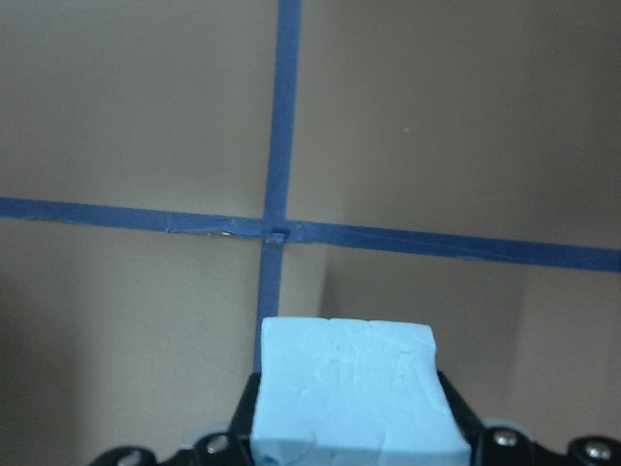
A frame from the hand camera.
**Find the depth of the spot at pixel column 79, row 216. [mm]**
216 mm

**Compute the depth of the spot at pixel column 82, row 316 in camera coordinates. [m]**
0.221 m

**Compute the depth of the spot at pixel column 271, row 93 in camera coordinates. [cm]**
20.1 cm

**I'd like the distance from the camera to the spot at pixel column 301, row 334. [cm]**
16.0 cm

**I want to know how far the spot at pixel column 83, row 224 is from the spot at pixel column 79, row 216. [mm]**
5 mm

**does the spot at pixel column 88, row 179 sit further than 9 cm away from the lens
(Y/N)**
Y

